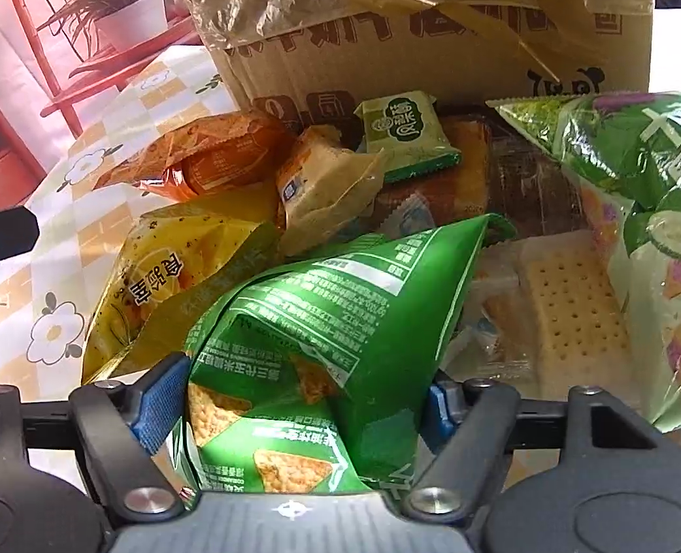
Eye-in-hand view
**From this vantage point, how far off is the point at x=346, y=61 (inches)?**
11.2 in, roughly.

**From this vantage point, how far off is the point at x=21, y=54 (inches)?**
26.9 in, roughly.

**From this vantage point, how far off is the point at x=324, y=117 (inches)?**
12.8 in, roughly.

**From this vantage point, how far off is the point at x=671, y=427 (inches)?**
5.2 in, roughly.

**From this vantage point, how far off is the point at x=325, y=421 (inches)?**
4.2 in, roughly.

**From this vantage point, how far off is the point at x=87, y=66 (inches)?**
30.5 in, roughly.

